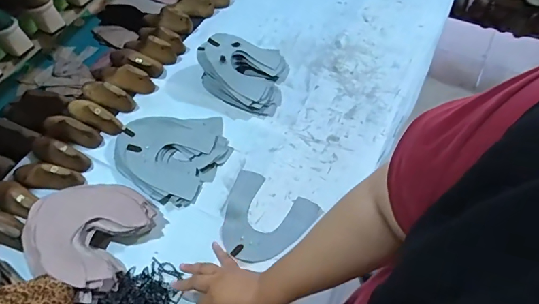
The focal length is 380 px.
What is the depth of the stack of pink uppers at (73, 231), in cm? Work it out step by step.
Edges: (23, 227), (153, 227)
Real span ≈ 22.2 cm
Span in the image = 153 − 23 = 130 px
Depth = focal length × real span / span in the image = 380 × 22.2 / 130 = 64.9 cm
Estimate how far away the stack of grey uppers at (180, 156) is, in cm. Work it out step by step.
Edges: (114, 151), (232, 151)
Real span ≈ 24.0 cm
Span in the image = 232 − 114 = 118 px
Depth = focal length × real span / span in the image = 380 × 24.0 / 118 = 77.3 cm
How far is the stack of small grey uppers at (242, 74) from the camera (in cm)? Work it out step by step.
Edges: (197, 49), (285, 79)
Real span ≈ 21.0 cm
Span in the image = √((285 − 197)² + (79 − 49)²) = 93 px
Depth = focal length × real span / span in the image = 380 × 21.0 / 93 = 85.8 cm
